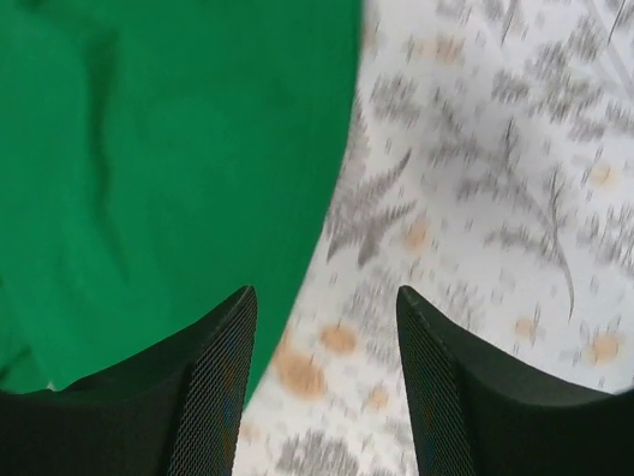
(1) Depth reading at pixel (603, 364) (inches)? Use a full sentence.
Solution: Pixel (603, 364) is at a depth of 9.8 in.
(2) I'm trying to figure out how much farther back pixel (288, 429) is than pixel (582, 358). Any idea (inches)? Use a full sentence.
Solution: The extra depth of pixel (288, 429) over pixel (582, 358) is 2.7 in.
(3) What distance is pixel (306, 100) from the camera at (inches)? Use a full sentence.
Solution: From where the picture was taken, pixel (306, 100) is about 9.8 in away.
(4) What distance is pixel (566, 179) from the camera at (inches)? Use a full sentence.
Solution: Looking through the camera, pixel (566, 179) is about 9.1 in away.
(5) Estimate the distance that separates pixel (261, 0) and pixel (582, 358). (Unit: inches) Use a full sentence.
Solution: The distance of pixel (261, 0) from pixel (582, 358) is about 10.0 in.
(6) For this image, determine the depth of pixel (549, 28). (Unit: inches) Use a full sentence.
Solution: In camera coordinates, pixel (549, 28) has a depth of 8.5 in.
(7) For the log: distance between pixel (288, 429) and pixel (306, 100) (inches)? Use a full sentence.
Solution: The distance from pixel (288, 429) to pixel (306, 100) is 8.4 in.
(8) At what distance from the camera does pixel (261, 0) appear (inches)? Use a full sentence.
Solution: In this image, the depth of pixel (261, 0) is roughly 9.3 in.
